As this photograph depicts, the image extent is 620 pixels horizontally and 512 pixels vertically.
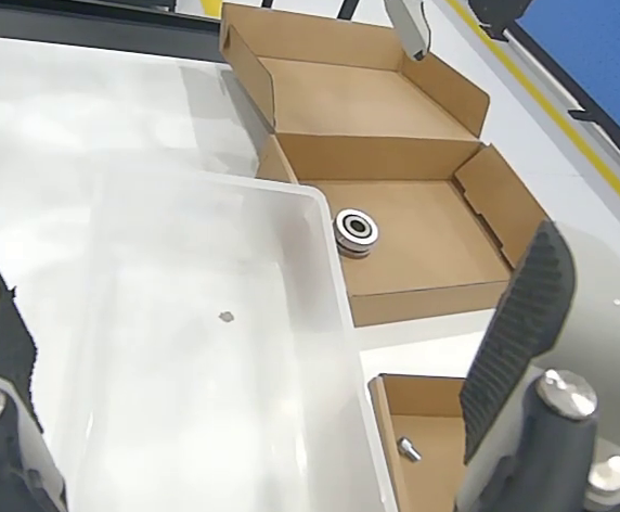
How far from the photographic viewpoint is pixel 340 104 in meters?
0.672

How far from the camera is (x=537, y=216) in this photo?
613 mm

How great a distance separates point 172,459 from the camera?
382mm

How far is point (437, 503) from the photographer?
43.3 centimetres

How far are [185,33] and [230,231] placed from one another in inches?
27.12

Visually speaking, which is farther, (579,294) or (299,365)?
(299,365)

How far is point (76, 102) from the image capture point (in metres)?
0.546

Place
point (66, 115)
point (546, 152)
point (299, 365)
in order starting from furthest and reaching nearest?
point (546, 152)
point (66, 115)
point (299, 365)

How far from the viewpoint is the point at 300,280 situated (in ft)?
1.502

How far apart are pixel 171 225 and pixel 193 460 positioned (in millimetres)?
204

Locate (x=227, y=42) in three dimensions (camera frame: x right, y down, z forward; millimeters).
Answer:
(-115, -274, 655)

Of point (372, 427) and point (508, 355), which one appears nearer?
point (508, 355)

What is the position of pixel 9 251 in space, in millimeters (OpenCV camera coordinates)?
(-254, -1, 422)

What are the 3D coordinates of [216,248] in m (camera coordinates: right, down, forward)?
(-0.095, -0.004, 0.500)

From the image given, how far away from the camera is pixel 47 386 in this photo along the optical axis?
0.375m

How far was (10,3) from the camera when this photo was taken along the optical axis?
2.976 ft

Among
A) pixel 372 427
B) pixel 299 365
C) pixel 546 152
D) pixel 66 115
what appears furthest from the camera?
pixel 546 152

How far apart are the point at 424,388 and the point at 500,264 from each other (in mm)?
237

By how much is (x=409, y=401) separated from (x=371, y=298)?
0.093m

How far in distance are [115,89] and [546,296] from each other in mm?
593

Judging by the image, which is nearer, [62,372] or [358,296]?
[62,372]

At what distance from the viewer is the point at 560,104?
2.259 m

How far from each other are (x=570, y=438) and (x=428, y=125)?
66.1cm
